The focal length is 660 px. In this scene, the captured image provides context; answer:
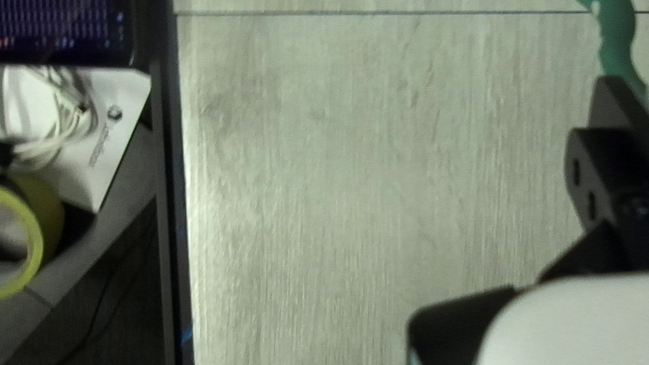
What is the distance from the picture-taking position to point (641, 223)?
10.9cm

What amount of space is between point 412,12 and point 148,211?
0.995 feet

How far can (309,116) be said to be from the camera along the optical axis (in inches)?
17.79

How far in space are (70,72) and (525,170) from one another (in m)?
0.38

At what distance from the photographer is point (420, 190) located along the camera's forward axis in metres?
0.46

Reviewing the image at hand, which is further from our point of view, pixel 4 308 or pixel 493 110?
pixel 4 308

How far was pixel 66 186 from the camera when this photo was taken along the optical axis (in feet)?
1.97

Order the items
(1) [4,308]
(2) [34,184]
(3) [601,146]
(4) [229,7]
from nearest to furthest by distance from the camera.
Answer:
(3) [601,146] < (4) [229,7] < (2) [34,184] < (1) [4,308]

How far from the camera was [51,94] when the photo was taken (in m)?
0.57

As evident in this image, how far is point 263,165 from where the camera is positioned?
459 mm

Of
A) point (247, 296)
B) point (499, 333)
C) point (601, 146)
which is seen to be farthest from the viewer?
point (247, 296)

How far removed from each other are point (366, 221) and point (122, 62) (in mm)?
190

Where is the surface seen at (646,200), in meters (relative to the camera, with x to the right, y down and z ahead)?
(0.057, 0.003, 0.114)

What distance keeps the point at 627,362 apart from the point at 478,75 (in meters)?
0.39

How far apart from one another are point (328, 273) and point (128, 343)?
0.833 feet

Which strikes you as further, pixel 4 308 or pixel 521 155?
pixel 4 308

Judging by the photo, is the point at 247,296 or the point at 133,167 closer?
the point at 247,296

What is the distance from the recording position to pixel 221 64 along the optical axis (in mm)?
444

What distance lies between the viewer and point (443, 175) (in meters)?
0.46

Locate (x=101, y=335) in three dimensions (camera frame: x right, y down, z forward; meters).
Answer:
(-0.195, 0.134, 0.637)

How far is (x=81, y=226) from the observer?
0.61 metres

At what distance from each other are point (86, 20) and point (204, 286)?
19.2 cm

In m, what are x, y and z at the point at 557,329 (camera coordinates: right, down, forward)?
(0.027, 0.017, 0.077)
